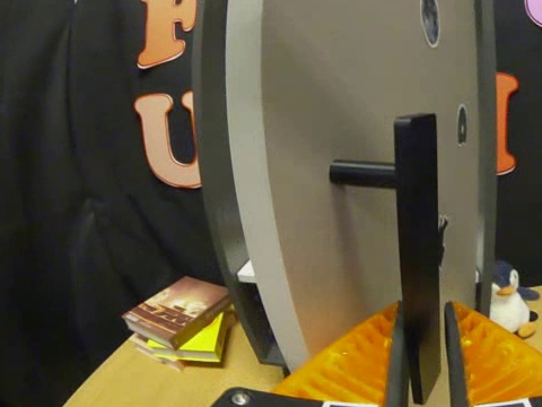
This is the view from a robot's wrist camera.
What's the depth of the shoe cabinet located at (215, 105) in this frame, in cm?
48.9 centimetres
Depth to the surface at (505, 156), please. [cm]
75.0 centimetres
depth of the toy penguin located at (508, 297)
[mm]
622 millimetres
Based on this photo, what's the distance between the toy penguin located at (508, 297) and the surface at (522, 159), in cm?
39.8 centimetres
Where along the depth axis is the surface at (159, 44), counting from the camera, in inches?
38.1 inches
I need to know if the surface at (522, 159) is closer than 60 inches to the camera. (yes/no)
yes
